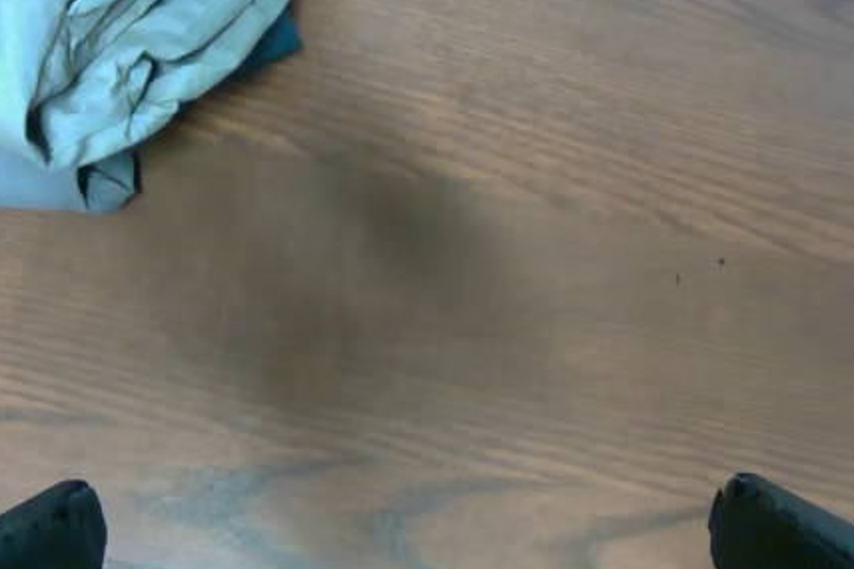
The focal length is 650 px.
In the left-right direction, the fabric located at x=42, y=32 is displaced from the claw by 6.5in left.
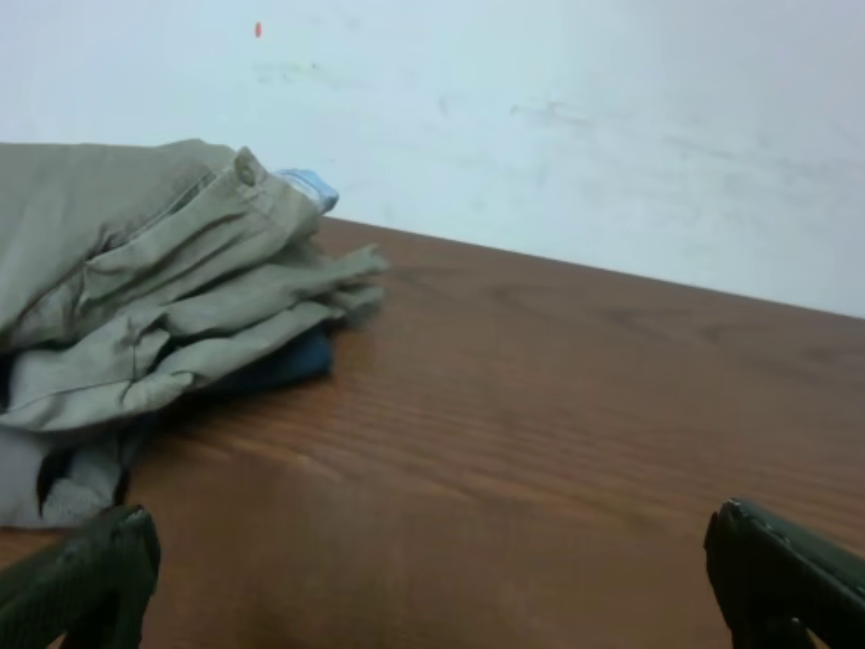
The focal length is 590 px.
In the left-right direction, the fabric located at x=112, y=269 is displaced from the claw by 5.5in left.
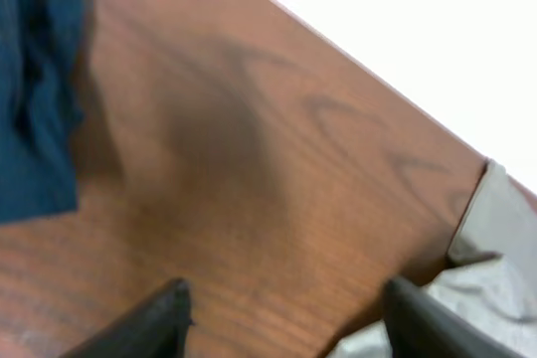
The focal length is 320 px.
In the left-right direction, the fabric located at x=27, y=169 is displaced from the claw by 3.8in left.
